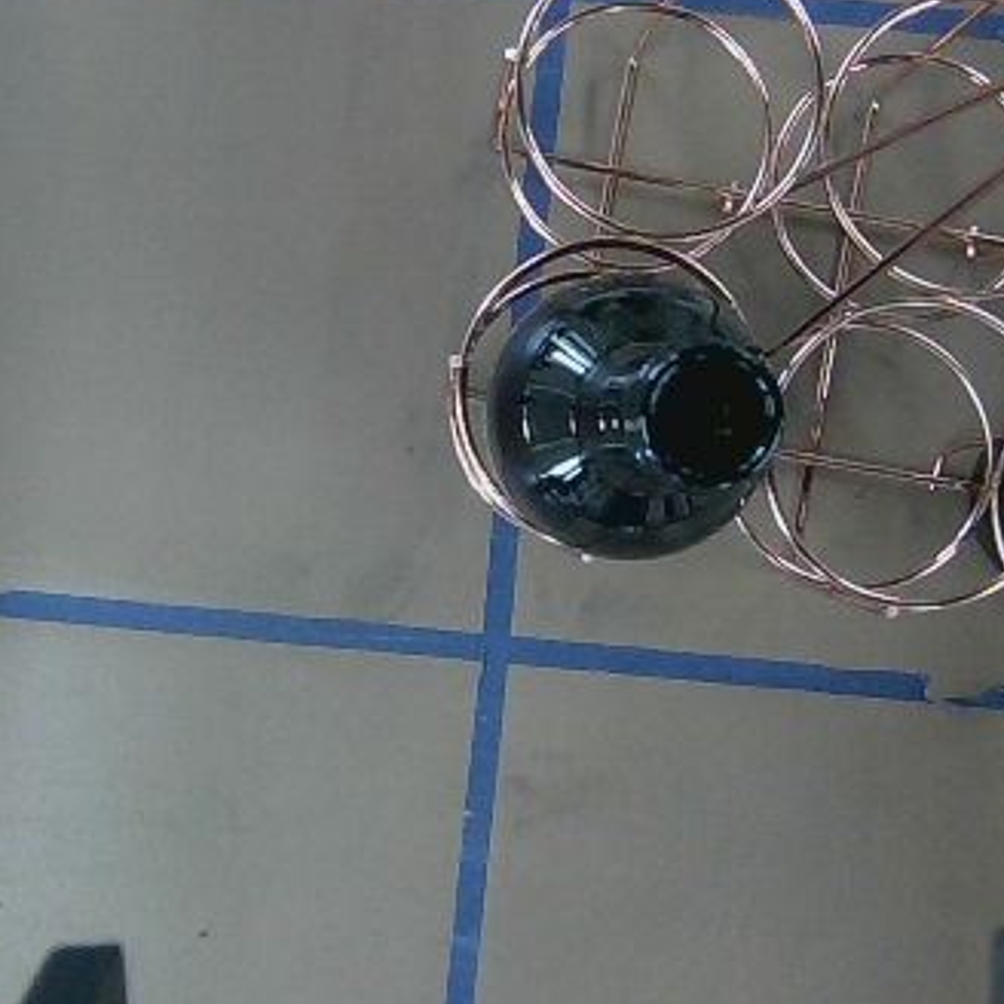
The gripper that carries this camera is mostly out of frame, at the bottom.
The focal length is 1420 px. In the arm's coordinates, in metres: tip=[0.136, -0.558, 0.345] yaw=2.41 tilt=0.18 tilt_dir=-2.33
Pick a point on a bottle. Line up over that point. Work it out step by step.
Bottle: pixel (638, 408)
Spot straight below the gripper: (480, 692)
Offset right in the picture ≈ 0.024 m
Offset up in the picture ≈ 0.073 m
Picture right, in the arm's axes = (cos(yaw), sin(yaw)) = (cos(2.41), sin(2.41)) = (-0.744, 0.668)
Picture up, in the arm's axes = (-sin(yaw), cos(yaw)) = (-0.668, -0.744)
Move = offset right × picture right + offset up × picture up = 0.024 × (-0.744, 0.668) + 0.073 × (-0.668, -0.744) = (-0.067, -0.038) m
Goal = tip + move = (0.136, -0.558) + (-0.067, -0.038) = (0.069, -0.596) m
Length of the move = √((-0.067)² + (-0.038)²) = 0.077 m
Lined up before the move (within 0.02 m)? 0.077 ≥ 0.02, so no
